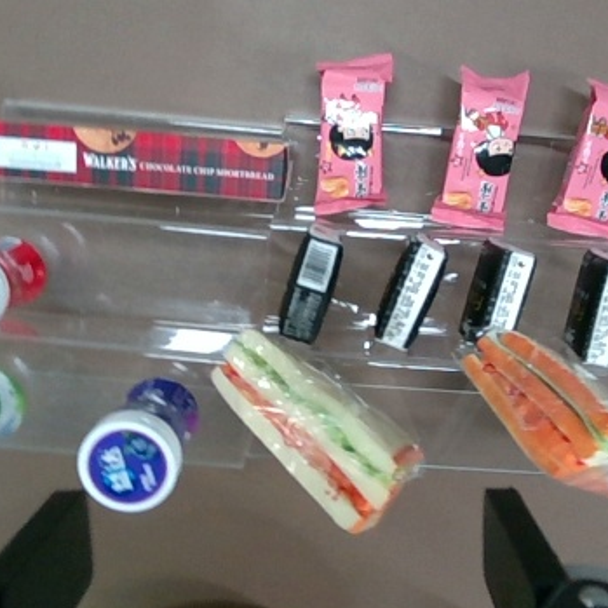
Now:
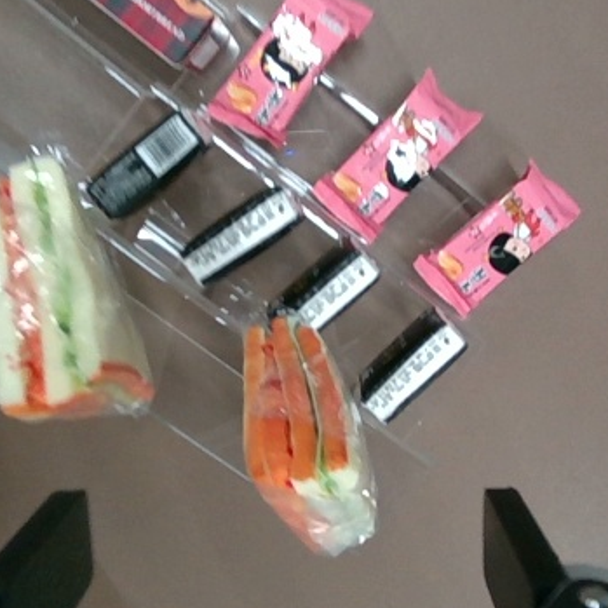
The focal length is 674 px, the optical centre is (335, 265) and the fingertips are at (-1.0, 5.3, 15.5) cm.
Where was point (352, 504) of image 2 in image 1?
out of view
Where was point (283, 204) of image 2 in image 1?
[429, 253]
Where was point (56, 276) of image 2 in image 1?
[315, 414]
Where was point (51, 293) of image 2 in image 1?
[321, 428]
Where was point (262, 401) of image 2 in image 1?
[519, 415]
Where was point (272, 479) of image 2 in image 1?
[566, 468]
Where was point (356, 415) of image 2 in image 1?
[588, 375]
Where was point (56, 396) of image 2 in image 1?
[379, 500]
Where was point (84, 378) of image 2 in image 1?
[389, 476]
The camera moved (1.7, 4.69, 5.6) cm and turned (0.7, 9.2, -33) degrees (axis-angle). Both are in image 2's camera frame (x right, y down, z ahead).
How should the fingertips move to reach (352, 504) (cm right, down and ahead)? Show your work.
In image 1: out of view, so can't triangulate
Depth: about 33.9 cm
Right of the camera = (x - centre x) * depth / focal length = (352 - 335) * 33.9 / 674 = 0.9 cm
Down from the camera = (y - centre y) * depth / focal length = (504 - 265) * 33.9 / 674 = 12.0 cm
Offset = (right, down, depth) - fingertips = (0.9, 12.0, 33.9) - (-1.0, 5.3, 15.5) = (1.9, 6.7, 18.4) cm
Would closing now pinch that exact spot? no
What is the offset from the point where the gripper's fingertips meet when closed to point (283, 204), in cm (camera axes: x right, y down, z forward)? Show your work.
In image 1: (429, 253)
Lens distortion: small
With the camera's turn undone = (429, 253) rotated by (-0.7, -9.2, 33) degrees = (315, 283)
Disparity in y = 283 - 204 = 79 px
Pixels from centre = 283 - 265 = 18 px
Depth = (focal length * move down - pixels from centre * move ahead) / disparity = (674 * 4.69 - 18 * 5.6) / 79 = (3161.06 - 100.8) / 79 = 3060.26 / 79 = 38.7 cm
Right of the camera = (x - centre x) * depth / focal length = (283 - 335) * 38.7 / 674 = -3.0 cm
Down from the camera = (y - centre y) * depth / focal length = (204 - 265) * 38.7 / 674 = -3.5 cm
Offset = (right, down, depth) - fingertips = (-3.0, -3.5, 38.7) - (-1.0, 5.3, 15.5) = (-2.0, -8.8, 23.2) cm
Would closing now pinch that exact spot? no
